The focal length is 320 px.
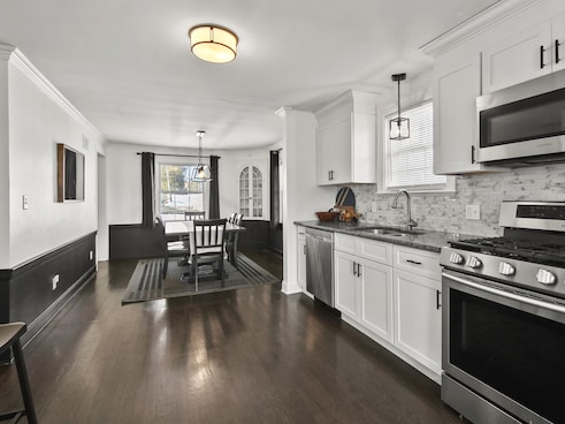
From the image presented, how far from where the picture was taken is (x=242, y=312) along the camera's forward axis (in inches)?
139

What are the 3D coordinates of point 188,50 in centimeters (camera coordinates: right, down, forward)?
(-74, -128, 253)

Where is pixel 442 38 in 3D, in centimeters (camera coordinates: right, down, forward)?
(116, -125, 219)

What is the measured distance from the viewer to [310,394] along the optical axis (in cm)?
203

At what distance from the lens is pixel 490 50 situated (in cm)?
195

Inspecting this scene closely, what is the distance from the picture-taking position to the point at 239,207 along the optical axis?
310 inches

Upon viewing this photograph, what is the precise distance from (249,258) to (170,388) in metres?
4.43

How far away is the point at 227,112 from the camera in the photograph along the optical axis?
4396 millimetres

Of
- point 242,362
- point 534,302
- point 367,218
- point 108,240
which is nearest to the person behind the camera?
point 534,302

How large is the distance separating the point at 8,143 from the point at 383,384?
331cm

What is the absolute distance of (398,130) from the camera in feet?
9.38

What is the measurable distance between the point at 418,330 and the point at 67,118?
4.50 metres

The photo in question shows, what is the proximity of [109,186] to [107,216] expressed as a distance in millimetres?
625

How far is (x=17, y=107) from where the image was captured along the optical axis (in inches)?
108

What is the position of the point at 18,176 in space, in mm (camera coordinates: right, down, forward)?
(-2173, -294, 2769)

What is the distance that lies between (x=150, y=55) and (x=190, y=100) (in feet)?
4.07

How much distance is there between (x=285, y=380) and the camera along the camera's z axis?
2195mm

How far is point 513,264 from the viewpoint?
1.45m

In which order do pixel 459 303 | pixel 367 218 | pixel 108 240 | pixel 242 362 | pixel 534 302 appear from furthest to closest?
pixel 108 240
pixel 367 218
pixel 242 362
pixel 459 303
pixel 534 302

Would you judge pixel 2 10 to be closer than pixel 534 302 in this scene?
No

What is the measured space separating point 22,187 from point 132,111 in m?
1.90

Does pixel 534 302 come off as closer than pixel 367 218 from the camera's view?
Yes

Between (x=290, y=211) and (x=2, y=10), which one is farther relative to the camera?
(x=290, y=211)
